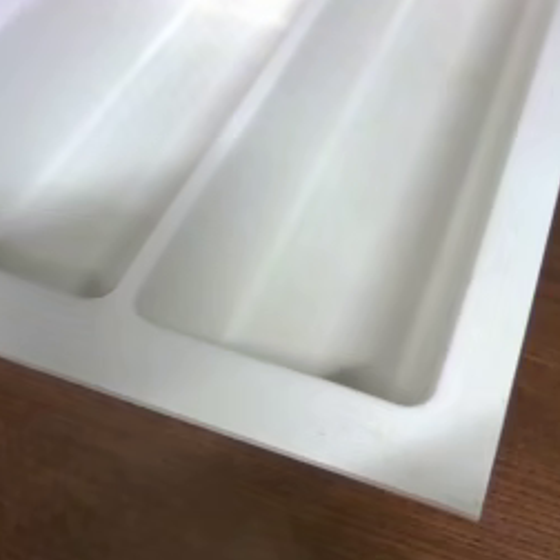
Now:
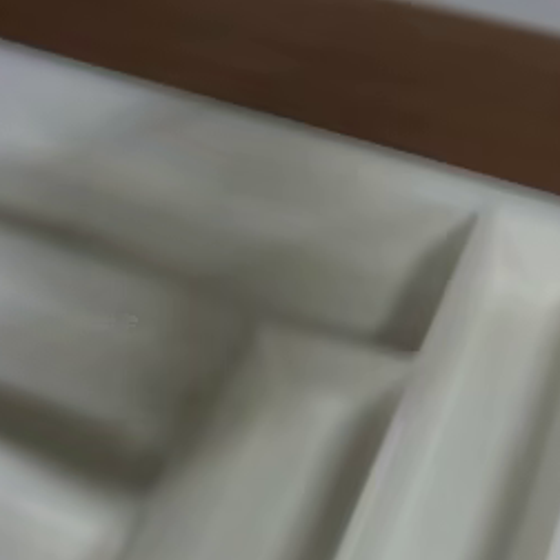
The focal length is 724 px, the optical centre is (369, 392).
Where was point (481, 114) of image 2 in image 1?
out of view
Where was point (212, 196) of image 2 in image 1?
out of view
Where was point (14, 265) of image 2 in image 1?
out of view
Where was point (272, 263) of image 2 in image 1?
out of view
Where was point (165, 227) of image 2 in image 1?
out of view
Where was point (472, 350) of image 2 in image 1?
out of view
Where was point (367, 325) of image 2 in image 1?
out of view
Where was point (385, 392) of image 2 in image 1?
out of view
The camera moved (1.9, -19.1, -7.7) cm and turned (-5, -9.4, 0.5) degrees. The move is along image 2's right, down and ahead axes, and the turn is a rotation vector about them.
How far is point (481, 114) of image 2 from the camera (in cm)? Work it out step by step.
In image 1: out of view, so can't triangulate
Depth ≈ 46.3 cm
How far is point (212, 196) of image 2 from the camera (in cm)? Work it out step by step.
In image 1: out of view, so can't triangulate
Depth ≈ 42.8 cm
